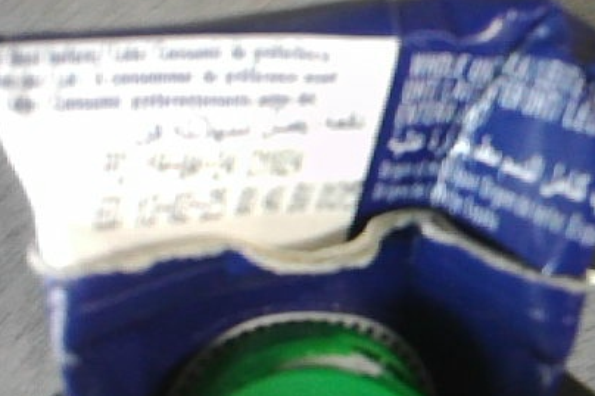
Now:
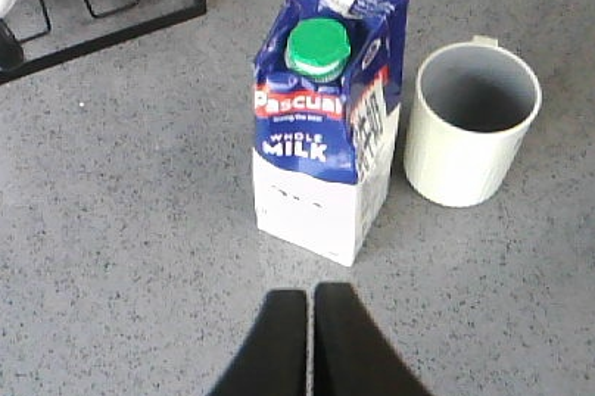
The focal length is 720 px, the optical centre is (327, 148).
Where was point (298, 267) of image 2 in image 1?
out of view
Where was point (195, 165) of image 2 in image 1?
hidden
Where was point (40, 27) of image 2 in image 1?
out of view
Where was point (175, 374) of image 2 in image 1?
out of view
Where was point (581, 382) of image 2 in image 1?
out of view
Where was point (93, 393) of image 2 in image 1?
out of view
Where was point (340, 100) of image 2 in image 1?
out of view
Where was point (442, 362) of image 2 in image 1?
out of view
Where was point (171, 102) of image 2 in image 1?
hidden
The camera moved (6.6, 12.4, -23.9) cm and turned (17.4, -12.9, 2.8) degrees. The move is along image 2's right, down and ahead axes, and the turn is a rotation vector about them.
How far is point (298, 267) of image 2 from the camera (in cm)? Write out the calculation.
Same point in image 1: out of view, so can't triangulate
Depth ≈ 51.2 cm
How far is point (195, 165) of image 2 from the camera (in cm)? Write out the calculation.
Same point in image 1: hidden, so can't triangulate
Depth ≈ 56.3 cm
